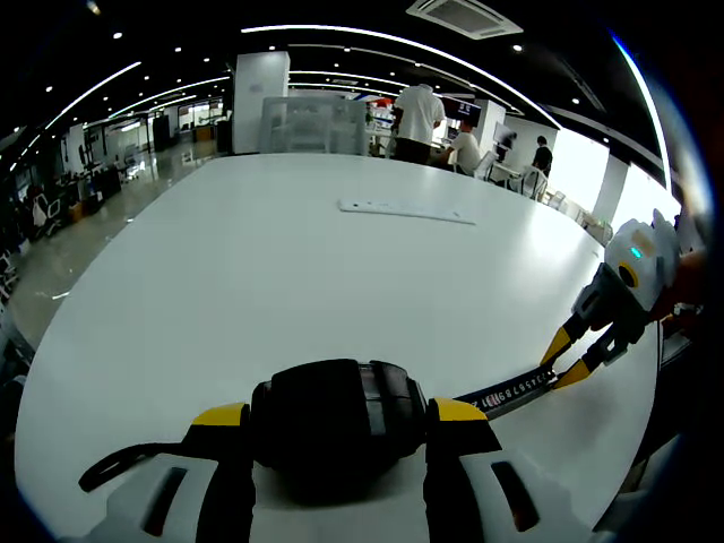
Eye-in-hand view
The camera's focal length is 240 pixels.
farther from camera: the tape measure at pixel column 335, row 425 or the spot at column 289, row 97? The spot at column 289, row 97.
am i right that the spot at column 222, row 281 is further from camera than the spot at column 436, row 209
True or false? False.
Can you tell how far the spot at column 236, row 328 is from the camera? 19.0cm.
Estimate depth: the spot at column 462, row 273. 29.5cm.
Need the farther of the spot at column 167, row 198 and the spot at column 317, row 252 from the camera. The spot at column 167, row 198.
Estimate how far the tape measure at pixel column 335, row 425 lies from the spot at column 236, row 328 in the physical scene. 15.0cm.
